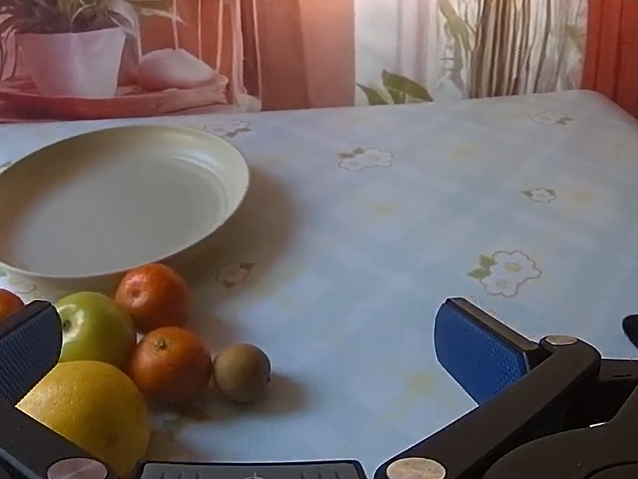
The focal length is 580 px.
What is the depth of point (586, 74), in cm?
60.0
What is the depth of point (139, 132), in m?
0.47
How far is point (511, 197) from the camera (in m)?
0.38
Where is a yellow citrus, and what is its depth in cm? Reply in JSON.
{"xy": [92, 413], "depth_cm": 19.9}
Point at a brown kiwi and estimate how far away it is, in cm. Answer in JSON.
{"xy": [242, 372], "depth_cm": 24.5}
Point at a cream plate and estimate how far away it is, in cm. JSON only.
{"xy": [109, 208], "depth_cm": 40.2}
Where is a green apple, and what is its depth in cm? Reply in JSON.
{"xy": [95, 328], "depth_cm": 25.0}
